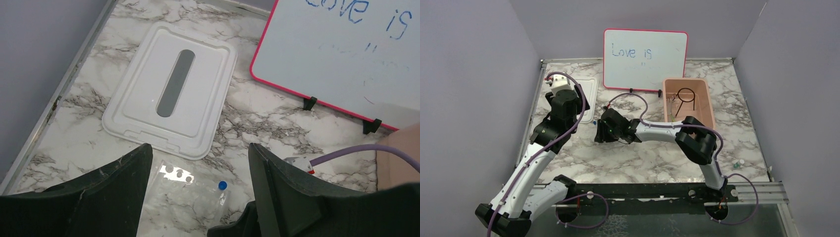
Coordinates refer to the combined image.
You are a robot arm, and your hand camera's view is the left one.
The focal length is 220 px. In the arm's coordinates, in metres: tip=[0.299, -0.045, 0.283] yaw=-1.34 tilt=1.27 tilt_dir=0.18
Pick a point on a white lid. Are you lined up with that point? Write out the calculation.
White lid: pixel (170, 96)
Going straight down, the gripper lands at: (186, 186)
Gap right in the picture ≈ -0.037 m
Gap up in the picture ≈ 0.174 m
Picture right, in the arm's axes = (cos(yaw), sin(yaw)) = (cos(-1.34), sin(-1.34)) = (0.229, -0.973)
Picture up, in the arm's axes = (-sin(yaw), cos(yaw)) = (0.973, 0.229)
Move = gap right * picture right + gap up * picture up = -0.037 * (0.229, -0.973) + 0.174 * (0.973, 0.229) = (0.161, 0.076) m
Goal = tip + move = (0.299, -0.045) + (0.161, 0.076) = (0.460, 0.031) m
Length of the move = sqrt(0.161^2 + 0.076^2) = 0.178 m
Lined up (within 0.02 m)? 0.178 >= 0.02, so no
